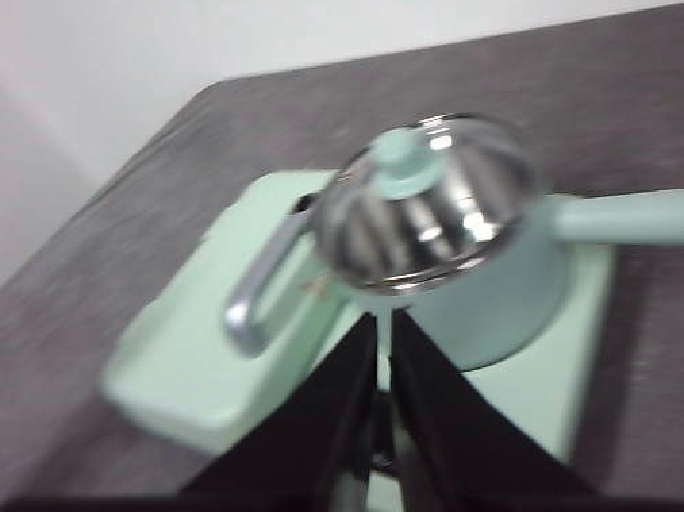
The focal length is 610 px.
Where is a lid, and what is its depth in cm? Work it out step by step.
Location: (438, 193)
Edge pixels: (320, 253), (525, 151)
Apparent span = √((525 − 320)² + (253 − 151)²) = 229 px
Actual span ≈ 14.7 cm
Depth = focal length × actual span / apparent span = 610 × 14.7 / 229 = 39.2 cm
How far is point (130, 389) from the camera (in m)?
0.455
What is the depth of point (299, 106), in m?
0.924
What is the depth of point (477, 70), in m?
0.786
